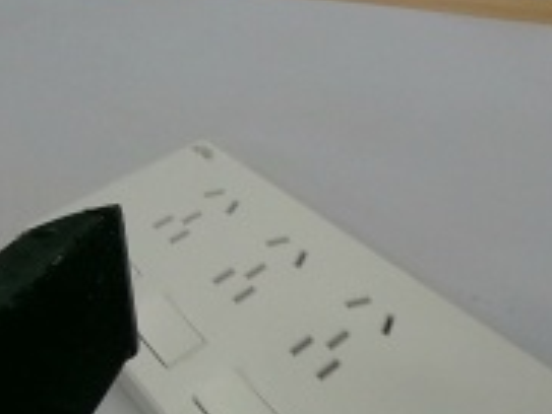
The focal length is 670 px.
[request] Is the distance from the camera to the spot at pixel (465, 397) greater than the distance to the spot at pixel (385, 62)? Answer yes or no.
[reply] No
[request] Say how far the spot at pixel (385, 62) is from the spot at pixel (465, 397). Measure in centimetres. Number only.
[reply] 25.5
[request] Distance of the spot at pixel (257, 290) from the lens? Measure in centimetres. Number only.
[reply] 22.5
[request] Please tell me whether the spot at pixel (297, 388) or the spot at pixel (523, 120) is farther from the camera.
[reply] spot at pixel (523, 120)
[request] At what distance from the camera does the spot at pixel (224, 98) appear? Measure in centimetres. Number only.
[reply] 38.6
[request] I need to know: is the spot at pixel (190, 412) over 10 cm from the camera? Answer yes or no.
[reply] Yes
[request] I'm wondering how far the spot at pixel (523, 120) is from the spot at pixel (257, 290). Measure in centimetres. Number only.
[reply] 17.3
